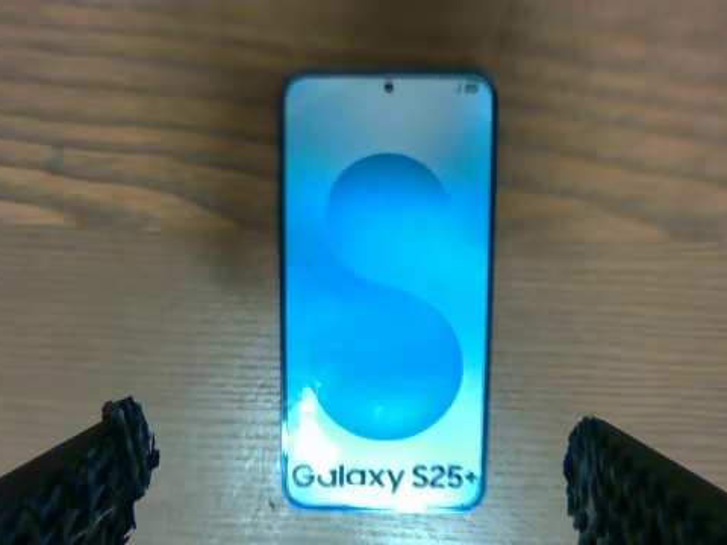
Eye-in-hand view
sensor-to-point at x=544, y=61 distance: 178 mm
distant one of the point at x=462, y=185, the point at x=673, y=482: the point at x=462, y=185
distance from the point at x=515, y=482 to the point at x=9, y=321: 203 mm
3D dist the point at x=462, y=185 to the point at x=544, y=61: 57 mm
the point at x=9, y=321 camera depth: 182 mm
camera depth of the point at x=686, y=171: 182 mm
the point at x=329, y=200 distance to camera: 170 mm
